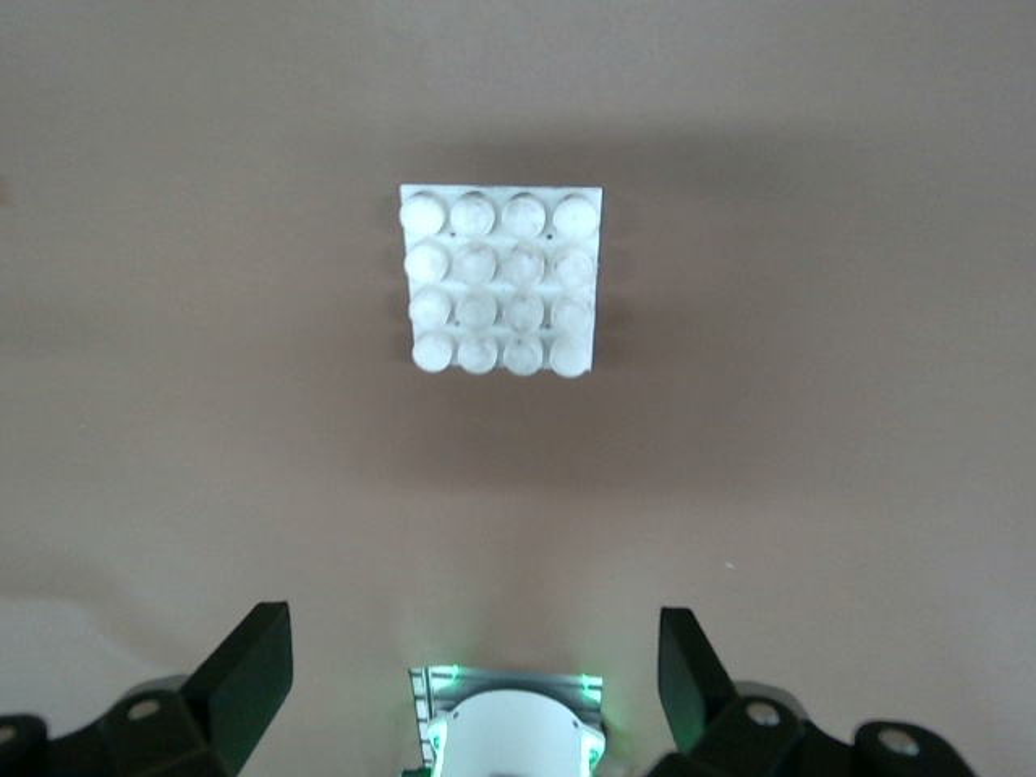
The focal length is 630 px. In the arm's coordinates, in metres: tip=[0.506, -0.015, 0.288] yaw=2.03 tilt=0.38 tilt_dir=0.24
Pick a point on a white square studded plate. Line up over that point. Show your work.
White square studded plate: at (502, 258)
Where the gripper would land: (535, 284)
Gap right in the picture ≈ -0.022 m
Gap up in the picture ≈ 0.015 m
Picture right, in the arm's axes = (cos(yaw), sin(yaw)) = (cos(2.03), sin(2.03)) = (-0.443, 0.896)
Picture up, in the arm's axes = (-sin(yaw), cos(yaw)) = (-0.896, -0.443)
Move = gap right × picture right + gap up × picture up = -0.022 × (-0.443, 0.896) + 0.015 × (-0.896, -0.443) = (-0.004, -0.026) m
Goal = tip + move = (0.506, -0.015) + (-0.004, -0.026) = (0.502, -0.041) m
Length of the move = √((-0.004)² + (-0.026)²) = 0.026 m
Lined up before the move (within 0.02 m)? 0.026 ≥ 0.02, so no
